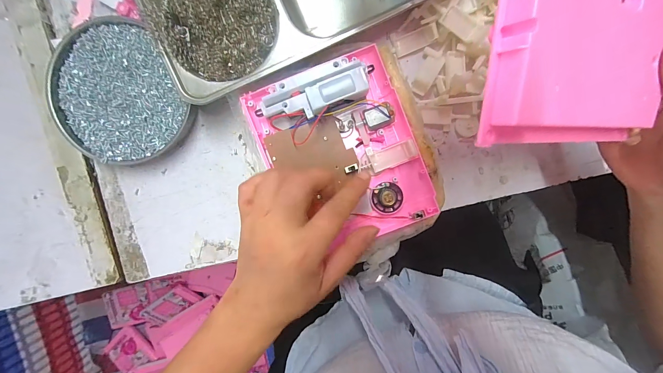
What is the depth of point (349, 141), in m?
0.240
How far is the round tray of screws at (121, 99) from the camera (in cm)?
28.9
